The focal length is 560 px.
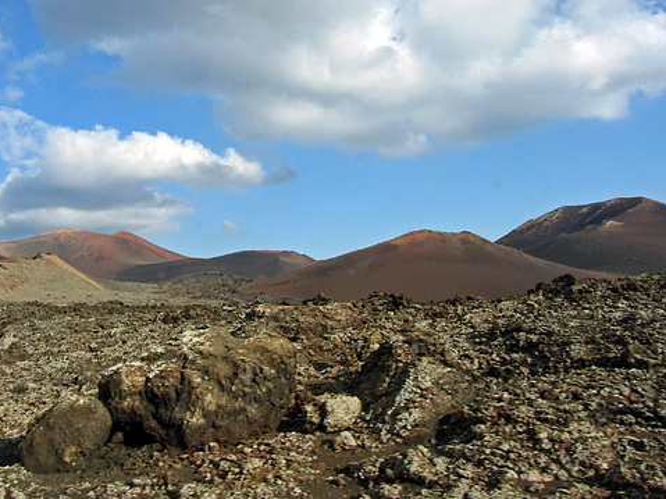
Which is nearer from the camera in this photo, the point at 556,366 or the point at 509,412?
the point at 509,412

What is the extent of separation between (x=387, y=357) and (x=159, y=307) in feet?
48.9

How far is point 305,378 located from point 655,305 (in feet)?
21.9

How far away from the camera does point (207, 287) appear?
56.1 m

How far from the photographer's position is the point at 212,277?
211ft

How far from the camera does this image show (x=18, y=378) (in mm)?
10949

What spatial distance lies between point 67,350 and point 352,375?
7391 millimetres

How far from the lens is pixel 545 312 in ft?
37.7

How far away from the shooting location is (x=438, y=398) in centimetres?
806

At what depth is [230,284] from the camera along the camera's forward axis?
192 ft

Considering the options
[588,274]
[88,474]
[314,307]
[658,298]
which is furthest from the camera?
[588,274]

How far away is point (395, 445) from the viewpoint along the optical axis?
23.5 ft

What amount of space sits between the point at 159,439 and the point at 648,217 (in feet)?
251

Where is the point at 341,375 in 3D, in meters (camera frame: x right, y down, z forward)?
(0.14, 2.34, 10.37)

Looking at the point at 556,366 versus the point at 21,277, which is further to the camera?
the point at 21,277

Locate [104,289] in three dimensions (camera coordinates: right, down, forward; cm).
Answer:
(-1747, 310, 4169)

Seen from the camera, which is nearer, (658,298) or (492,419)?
(492,419)

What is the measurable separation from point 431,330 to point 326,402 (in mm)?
4162

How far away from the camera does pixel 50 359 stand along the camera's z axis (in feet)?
40.5

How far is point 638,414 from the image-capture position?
724 cm

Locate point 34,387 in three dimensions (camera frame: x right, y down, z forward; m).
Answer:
(-5.69, 2.63, 10.27)

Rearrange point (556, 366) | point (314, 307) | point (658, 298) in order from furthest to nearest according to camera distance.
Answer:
point (314, 307)
point (658, 298)
point (556, 366)

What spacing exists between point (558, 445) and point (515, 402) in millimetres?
1163
